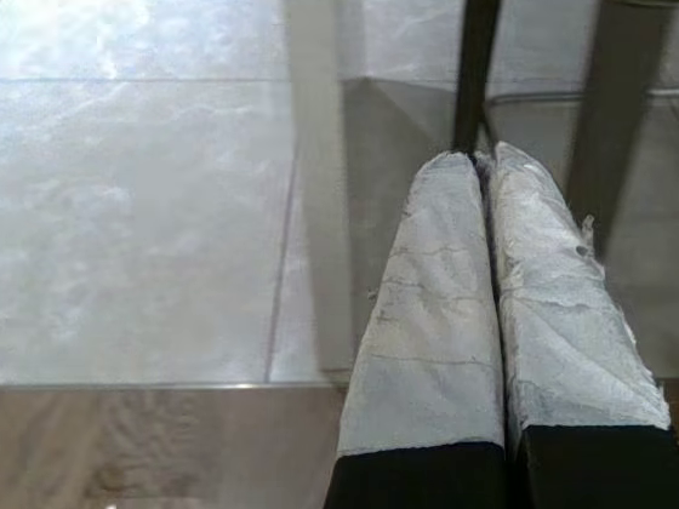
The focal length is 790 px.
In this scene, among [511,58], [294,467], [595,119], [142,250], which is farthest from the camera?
[511,58]

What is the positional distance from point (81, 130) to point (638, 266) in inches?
33.33

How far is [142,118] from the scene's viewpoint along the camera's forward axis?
1.260 meters

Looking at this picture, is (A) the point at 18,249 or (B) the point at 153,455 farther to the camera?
(A) the point at 18,249

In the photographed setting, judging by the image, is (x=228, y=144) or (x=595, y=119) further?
(x=228, y=144)

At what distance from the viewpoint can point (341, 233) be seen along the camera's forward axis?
737 millimetres

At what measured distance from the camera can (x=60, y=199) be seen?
3.693ft

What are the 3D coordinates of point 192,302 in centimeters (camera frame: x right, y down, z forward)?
(-17.8, 5.7, 98.8)

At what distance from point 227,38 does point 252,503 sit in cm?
89.1

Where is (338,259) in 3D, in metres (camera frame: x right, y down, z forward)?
(0.001, 0.004, 0.769)

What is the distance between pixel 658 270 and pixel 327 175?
0.531 meters

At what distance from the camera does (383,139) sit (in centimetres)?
119.6

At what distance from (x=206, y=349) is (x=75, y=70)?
2.178 feet

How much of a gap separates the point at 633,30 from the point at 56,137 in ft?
3.227

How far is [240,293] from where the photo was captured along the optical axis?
0.998 meters

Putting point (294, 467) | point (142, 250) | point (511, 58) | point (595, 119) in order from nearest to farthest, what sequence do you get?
point (595, 119) → point (294, 467) → point (142, 250) → point (511, 58)

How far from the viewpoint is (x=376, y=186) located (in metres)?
1.127

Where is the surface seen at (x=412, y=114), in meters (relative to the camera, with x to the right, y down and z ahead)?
(0.119, -0.225, 1.238)

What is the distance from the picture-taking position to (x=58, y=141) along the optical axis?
1.219 meters

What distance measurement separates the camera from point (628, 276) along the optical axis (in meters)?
0.987

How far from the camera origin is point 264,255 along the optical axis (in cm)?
104.1

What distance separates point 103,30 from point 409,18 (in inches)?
21.96

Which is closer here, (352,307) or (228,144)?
(352,307)
